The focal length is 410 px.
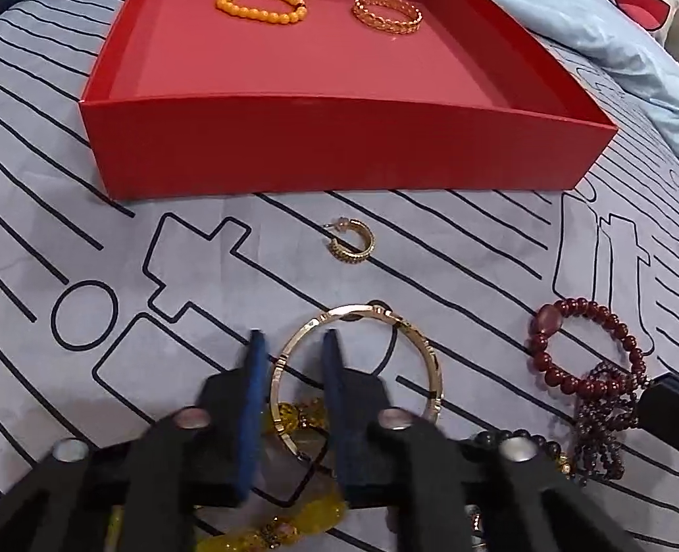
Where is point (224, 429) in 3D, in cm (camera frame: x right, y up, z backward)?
(-2.4, -3.3, -7.9)

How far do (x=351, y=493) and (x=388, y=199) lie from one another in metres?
0.127

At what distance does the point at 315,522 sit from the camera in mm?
102

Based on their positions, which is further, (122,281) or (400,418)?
(122,281)

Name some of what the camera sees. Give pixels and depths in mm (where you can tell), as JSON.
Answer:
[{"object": "red tray", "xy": [345, 151], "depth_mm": 144}, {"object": "gold chain-pattern bangle", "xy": [388, 14]}, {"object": "orange bead bracelet", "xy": [260, 3]}]

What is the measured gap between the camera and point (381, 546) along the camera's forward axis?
106mm

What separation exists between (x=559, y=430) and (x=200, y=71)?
0.244 metres

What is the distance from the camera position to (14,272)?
0.116 meters

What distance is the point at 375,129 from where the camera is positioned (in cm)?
13.6

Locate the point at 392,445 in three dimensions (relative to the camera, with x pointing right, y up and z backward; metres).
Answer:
(0.011, -0.035, -0.078)

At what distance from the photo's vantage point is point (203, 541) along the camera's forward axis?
0.305 feet

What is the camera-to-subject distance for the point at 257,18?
0.230 metres

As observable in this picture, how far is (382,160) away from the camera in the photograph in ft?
0.500

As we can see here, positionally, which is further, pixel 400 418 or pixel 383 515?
pixel 383 515

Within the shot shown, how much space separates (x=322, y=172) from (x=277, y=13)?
16.2 cm

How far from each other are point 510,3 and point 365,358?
0.386 meters

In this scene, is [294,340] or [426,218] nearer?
[294,340]

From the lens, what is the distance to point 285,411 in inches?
4.69
